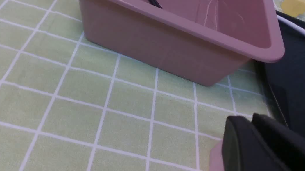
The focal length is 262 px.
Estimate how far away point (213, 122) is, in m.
0.282
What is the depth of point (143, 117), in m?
0.257
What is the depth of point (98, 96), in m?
0.256
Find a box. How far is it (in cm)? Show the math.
Position in the image: (162, 40)
Endpoints: (83, 24), (278, 24)
Span in the image = 278 - 83 = 195 px
Physical span ≈ 21.0 cm
Depth = focal length * physical span / span in the image = 262 * 21.0 / 195 = 28.2 cm
